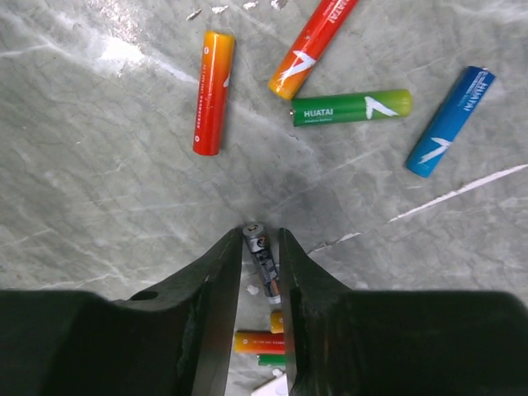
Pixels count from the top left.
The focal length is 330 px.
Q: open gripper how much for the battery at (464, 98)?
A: 1.1 cm.
